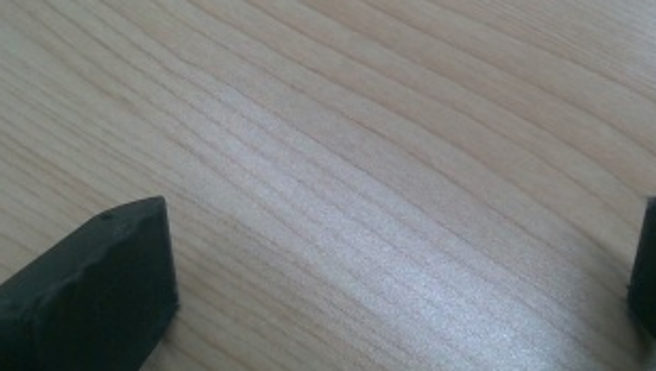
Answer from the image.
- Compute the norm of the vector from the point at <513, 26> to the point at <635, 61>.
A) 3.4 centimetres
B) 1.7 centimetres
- A
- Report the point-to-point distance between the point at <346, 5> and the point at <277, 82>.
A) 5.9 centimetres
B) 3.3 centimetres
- B
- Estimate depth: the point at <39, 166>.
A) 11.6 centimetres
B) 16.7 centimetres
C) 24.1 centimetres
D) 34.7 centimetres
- A
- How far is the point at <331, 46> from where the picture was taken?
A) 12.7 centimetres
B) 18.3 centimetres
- A
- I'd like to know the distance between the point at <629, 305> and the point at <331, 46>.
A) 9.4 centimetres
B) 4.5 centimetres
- A
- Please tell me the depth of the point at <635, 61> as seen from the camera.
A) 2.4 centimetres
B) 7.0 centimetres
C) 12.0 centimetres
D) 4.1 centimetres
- C
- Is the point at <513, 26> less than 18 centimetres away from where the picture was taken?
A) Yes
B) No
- A
